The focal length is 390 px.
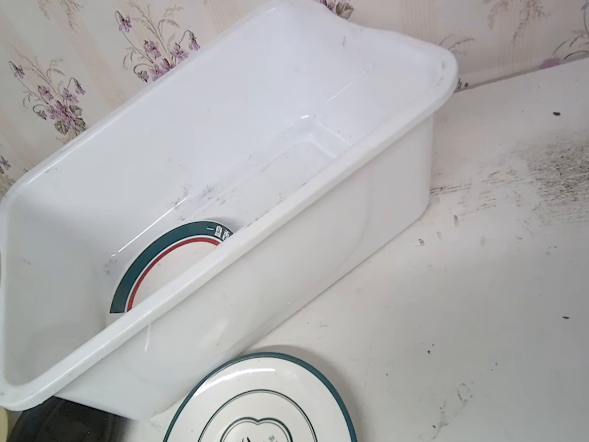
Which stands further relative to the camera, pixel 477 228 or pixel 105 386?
pixel 477 228

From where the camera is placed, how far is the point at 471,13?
1.652 ft

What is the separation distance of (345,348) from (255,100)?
33.8 cm

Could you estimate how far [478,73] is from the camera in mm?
544

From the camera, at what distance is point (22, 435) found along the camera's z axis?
1.271ft

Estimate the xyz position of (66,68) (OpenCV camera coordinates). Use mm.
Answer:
(-351, -216, 602)

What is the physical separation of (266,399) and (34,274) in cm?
26.6

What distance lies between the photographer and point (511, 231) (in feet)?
1.22

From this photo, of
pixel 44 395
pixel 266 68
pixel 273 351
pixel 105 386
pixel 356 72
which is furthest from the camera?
pixel 266 68

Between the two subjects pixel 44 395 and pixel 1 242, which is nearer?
pixel 44 395

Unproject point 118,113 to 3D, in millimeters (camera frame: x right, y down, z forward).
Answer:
(-215, -120, 476)

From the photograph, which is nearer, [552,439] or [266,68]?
[552,439]

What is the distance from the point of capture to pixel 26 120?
0.67m

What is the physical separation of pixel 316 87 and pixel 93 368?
40.9cm

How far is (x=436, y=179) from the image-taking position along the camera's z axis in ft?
1.44

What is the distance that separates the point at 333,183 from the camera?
281 mm

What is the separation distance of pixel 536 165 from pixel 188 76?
397mm

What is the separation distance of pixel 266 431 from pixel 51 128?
0.62 metres

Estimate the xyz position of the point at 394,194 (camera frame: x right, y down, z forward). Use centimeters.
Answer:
(8.6, -1.9, 34.8)

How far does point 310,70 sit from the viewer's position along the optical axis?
51.6 centimetres

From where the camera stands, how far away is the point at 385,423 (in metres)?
0.30

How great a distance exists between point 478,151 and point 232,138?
30.7cm

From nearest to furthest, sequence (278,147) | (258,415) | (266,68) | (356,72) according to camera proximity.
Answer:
(258,415) → (356,72) → (266,68) → (278,147)
